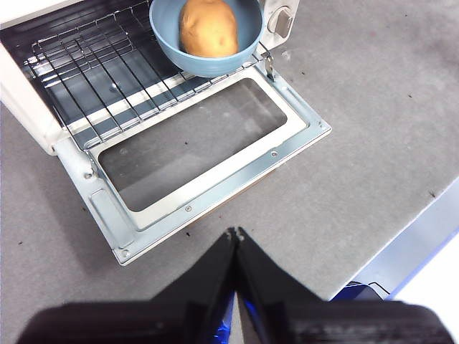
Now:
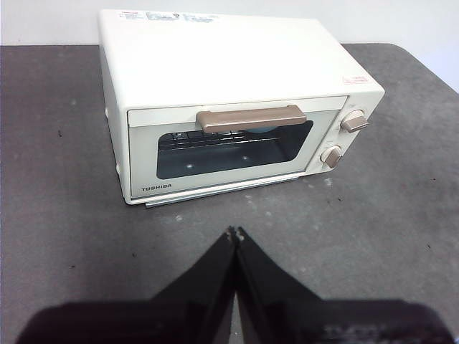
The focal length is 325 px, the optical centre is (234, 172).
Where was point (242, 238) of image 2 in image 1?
on the gripper
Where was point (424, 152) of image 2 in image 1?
out of view
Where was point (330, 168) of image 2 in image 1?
[284, 38]
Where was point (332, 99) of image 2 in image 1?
out of view
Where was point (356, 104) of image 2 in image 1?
out of view
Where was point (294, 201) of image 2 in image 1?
[252, 92]
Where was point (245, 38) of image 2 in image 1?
out of view
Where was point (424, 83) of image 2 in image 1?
out of view
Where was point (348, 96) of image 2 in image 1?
out of view
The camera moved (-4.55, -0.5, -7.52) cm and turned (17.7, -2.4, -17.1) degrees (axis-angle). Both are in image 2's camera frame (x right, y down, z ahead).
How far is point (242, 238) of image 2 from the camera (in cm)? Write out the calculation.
In image 1: it moves with the camera, so can't triangulate
Depth by eye ≈ 11.5 cm
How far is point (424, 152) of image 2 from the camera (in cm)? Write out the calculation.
In image 1: out of view, so can't triangulate
Depth by eye ≈ 73.6 cm
